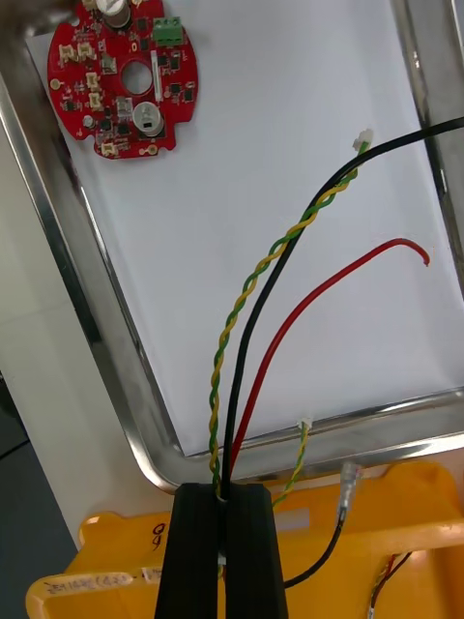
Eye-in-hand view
1. Given 10 cm, is the round red circuit board near (122, 83) nearer the camera than that? (yes/no)
no
2. Which is at less depth: the metal tray near (86, 318) or the surface at (357, 589)?
the metal tray near (86, 318)
3. depth from camera for the surface at (188, 216)
24.8 cm
4. distance camera the surface at (246, 380)
26.8 cm
